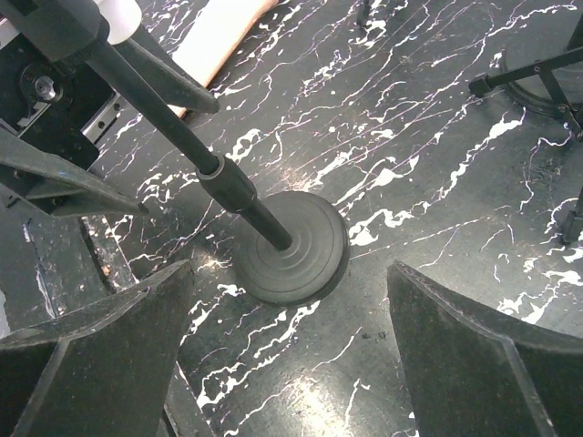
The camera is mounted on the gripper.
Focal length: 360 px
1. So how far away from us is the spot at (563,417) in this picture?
Roughly 57 millimetres.
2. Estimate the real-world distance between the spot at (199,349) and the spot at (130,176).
Roughly 234 millimetres.
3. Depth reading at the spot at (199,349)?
Roughly 320 millimetres.
